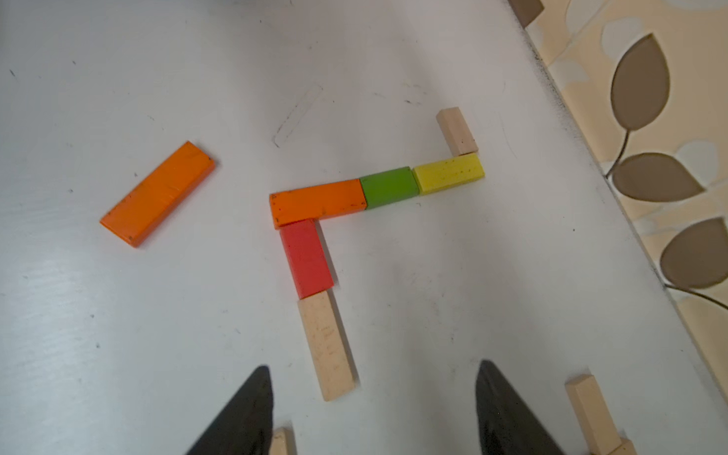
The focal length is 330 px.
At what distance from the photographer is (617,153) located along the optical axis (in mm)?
451

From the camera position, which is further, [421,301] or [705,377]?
[705,377]

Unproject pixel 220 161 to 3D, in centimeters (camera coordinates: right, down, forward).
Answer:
(-13.5, -5.9, 31.0)

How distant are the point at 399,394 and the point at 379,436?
0.034m

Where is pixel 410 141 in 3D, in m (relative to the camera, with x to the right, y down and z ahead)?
(0.056, -0.097, 0.391)

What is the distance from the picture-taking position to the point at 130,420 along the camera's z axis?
24.1 centimetres

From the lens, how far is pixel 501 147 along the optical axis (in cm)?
43.7

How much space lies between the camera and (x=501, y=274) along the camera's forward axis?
0.377 m

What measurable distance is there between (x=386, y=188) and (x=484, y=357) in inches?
7.23

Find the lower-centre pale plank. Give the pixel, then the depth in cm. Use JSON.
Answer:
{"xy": [326, 346], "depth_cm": 28.3}

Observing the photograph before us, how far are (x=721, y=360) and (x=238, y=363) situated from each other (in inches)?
22.79

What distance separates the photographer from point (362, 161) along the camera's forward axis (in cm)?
36.1

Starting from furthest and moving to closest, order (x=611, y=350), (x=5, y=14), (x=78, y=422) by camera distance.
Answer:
(x=611, y=350)
(x=5, y=14)
(x=78, y=422)

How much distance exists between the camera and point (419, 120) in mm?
405

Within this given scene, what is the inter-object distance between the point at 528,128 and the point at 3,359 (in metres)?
0.570

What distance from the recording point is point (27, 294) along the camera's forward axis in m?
0.241

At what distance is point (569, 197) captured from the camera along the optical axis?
0.449m

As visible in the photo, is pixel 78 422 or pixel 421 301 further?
pixel 421 301
